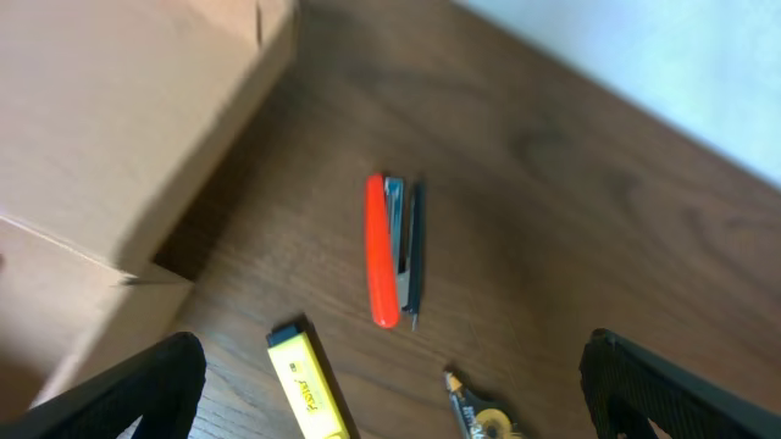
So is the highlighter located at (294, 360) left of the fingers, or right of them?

left

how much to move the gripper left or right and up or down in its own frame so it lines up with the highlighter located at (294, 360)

5.9 cm left and 11.4 cm down

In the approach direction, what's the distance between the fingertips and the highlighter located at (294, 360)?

~11.7 cm

